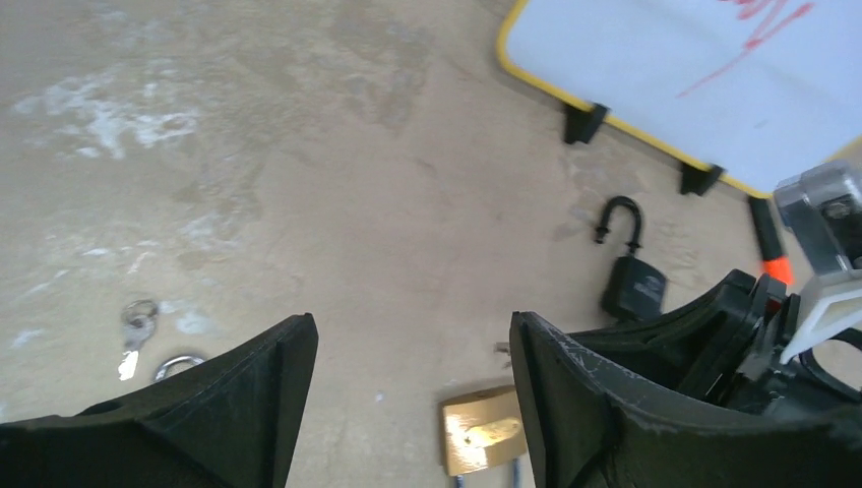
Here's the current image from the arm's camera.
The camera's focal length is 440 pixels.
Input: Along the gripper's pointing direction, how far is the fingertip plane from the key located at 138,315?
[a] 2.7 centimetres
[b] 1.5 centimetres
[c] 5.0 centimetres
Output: c
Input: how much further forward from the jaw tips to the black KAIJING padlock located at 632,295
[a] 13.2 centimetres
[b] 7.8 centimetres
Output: a
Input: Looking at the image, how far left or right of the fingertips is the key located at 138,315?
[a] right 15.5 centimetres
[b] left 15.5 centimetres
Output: b
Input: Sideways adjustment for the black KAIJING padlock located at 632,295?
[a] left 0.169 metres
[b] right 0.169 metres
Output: b
